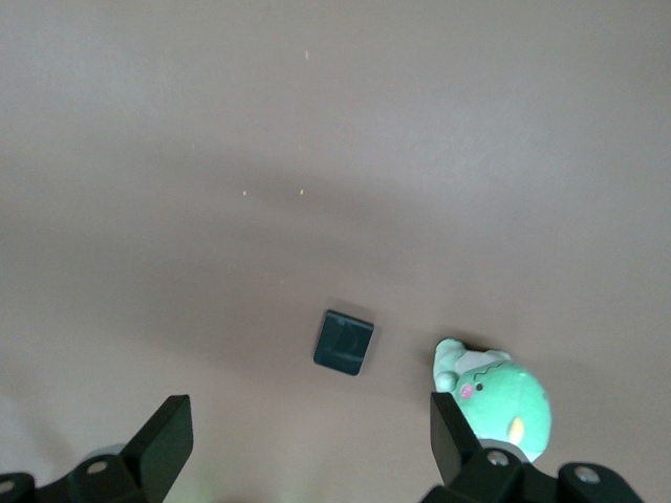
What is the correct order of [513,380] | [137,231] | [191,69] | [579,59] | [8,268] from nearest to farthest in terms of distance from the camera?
1. [513,380]
2. [579,59]
3. [191,69]
4. [137,231]
5. [8,268]

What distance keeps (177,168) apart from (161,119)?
0.229 feet

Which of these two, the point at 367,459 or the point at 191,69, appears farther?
the point at 367,459

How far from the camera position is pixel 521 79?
1.639 feet

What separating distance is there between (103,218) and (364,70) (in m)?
0.44

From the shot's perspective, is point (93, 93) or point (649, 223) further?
point (93, 93)

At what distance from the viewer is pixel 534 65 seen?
0.49 metres

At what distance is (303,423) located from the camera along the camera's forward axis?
64.3 centimetres

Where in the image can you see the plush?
(499,402)

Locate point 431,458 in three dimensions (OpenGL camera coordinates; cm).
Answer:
(14.4, -31.8, -62.3)

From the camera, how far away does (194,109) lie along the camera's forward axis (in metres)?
0.56

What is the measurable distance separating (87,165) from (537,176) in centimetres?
63.7

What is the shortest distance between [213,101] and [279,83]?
97 millimetres

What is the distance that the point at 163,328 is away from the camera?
2.104 ft

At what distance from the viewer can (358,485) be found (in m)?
0.65

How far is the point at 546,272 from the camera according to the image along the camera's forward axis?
543 mm

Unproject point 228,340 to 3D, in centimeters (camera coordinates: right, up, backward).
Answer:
(-17.1, -13.5, -63.0)

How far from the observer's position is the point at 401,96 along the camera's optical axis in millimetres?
524
